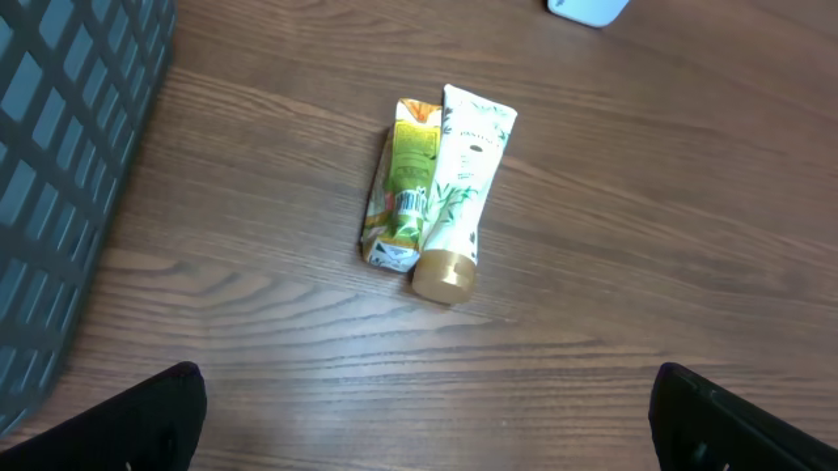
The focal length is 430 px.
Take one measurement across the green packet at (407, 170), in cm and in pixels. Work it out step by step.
True span ≈ 14.0 cm
Edges: (388, 267), (421, 102)
Span in the image = sqrt((421 - 388)^2 + (267 - 102)^2) = 168 px
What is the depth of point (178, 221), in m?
0.32
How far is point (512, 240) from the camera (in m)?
0.40
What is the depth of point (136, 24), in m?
0.25
